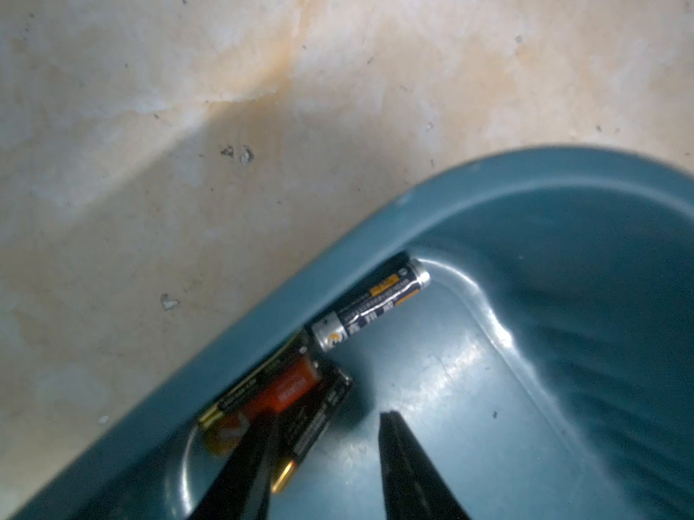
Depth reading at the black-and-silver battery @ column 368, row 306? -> 0.098 metres
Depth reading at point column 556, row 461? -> 0.119 metres
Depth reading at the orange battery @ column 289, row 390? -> 0.098 metres
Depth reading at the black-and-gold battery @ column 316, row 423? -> 0.100 metres
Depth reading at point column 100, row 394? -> 0.099 metres
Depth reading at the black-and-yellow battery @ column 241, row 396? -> 0.096 metres
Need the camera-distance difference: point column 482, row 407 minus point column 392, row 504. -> 0.034 metres
